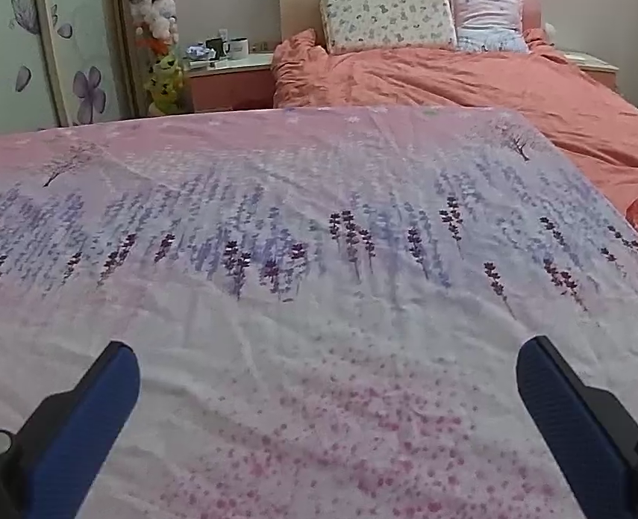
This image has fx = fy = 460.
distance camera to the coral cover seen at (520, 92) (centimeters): 144.4
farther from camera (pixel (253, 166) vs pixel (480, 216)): pixel (253, 166)
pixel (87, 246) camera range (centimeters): 34.4
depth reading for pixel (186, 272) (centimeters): 31.3
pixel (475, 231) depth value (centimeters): 34.1
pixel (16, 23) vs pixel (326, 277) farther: pixel (16, 23)
